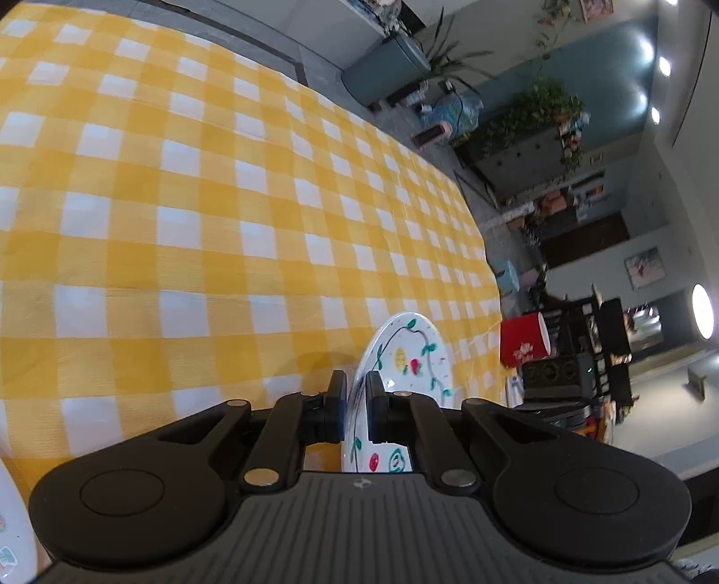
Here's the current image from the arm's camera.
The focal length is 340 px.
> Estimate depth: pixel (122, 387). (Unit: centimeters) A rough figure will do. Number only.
12
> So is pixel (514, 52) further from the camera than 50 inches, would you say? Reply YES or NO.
YES
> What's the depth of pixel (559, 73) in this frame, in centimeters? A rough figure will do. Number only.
181
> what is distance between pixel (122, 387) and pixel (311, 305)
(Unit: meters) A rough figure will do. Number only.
0.14
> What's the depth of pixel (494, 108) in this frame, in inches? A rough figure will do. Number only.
89
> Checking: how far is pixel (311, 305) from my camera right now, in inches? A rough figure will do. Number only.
10
